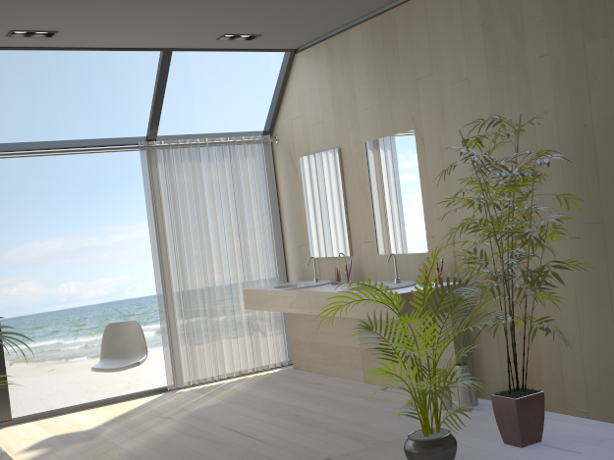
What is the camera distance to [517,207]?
4.38 metres

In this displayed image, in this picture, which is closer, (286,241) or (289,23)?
(289,23)

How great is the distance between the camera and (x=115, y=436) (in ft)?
19.6

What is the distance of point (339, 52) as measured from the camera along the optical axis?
679 cm

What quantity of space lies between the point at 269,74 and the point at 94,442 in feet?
42.5

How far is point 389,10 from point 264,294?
2.53 meters

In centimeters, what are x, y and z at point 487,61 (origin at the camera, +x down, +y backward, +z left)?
(-104, -527, -111)

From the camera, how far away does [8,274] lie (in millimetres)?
16717

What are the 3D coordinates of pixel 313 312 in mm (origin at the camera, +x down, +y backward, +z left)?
(613, -6479, -54)

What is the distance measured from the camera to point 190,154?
7517 mm

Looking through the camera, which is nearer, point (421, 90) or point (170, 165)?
point (421, 90)

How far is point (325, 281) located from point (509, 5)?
2.95 m

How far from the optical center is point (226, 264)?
7.61m

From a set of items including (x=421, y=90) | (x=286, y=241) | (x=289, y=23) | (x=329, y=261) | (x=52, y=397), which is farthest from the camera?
(x=52, y=397)

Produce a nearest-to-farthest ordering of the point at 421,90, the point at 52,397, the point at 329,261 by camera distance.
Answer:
1. the point at 421,90
2. the point at 329,261
3. the point at 52,397

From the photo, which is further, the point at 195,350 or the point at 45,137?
the point at 45,137

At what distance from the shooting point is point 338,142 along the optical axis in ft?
22.8

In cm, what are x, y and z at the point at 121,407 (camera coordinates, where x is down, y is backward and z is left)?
(140, -701, 145)

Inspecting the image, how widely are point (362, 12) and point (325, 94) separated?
0.94 m

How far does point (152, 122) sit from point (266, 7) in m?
1.87

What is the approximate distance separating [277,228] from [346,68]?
69.7 inches

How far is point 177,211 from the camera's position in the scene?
7420 mm

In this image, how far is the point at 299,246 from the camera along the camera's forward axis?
7.73 meters
